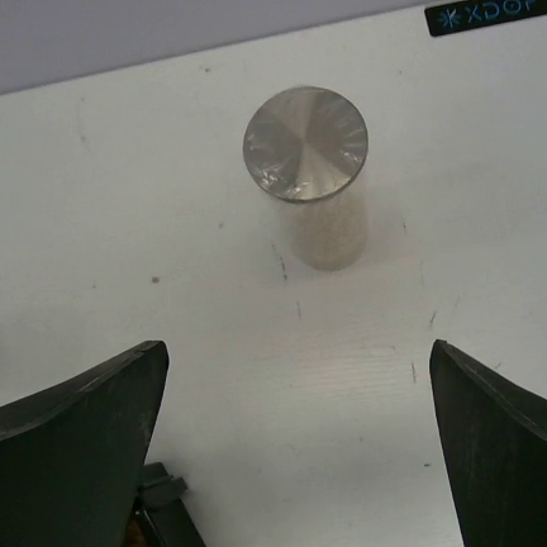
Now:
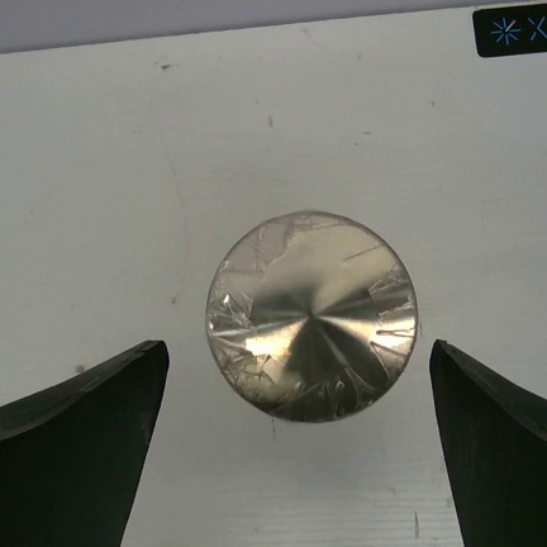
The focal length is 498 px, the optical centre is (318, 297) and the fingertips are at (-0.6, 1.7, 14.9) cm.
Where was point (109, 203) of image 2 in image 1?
[172, 165]
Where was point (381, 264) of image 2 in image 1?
[343, 109]
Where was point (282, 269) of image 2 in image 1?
[287, 121]
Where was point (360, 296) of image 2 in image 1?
[332, 127]
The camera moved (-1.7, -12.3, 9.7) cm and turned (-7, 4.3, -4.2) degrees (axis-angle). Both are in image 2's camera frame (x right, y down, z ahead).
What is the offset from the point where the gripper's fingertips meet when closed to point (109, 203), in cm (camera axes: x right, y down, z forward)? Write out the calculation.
Same point in image 1: (172, 165)
Lens distortion: small
Corrected for the turn = (172, 165) rotated by (7, -4.3, 4.2) degrees = (136, 80)
Disparity in y = 80 - 203 = -123 px
Pixels from centre = 80 - 297 = -217 px
Depth = (focal length * move down - pixels from centre * move ahead) / disparity = (498 * (-12.3) - (-217) * 9.7) / (-123) = (-6125.4 - (-2104.9)) / (-123) = -4020.5 / (-123) = 32.7 cm
Right of the camera ≈ -13.9 cm
Down from the camera ≈ -6.3 cm
Offset = (right, down, depth) - fingertips = (-13.9, -6.3, 32.7) - (-0.6, 1.7, 14.9) = (-13.3, -8.0, 17.8) cm
Would closing now pinch that exact spot? no
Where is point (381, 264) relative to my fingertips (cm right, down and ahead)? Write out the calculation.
Same point in image 1: (343, 109)
Lens distortion: small
Corrected for the turn = (343, 109) rotated by (7, -4.3, 4.2) degrees = (323, 37)
Disparity in y = 37 - 264 = -227 px
Pixels from centre = 37 - 297 = -260 px
Depth = (focal length * move down - pixels from centre * move ahead) / disparity = (498 * (-12.3) - (-260) * 9.7) / (-227) = (-6125.4 - (-2522)) / (-227) = -3603.4 / (-227) = 15.9 cm
Right of the camera = (x - centre x) * depth / focal length = (381 - 318) * 15.9 / 498 = 2.0 cm
Down from the camera = (y - centre y) * depth / focal length = (264 - 297) * 15.9 / 498 = -1.1 cm
Offset = (right, down, depth) - fingertips = (2.0, -1.1, 15.9) - (-0.6, 1.7, 14.9) = (2.6, -2.8, 1.0) cm
Would closing now pinch that exact spot? no
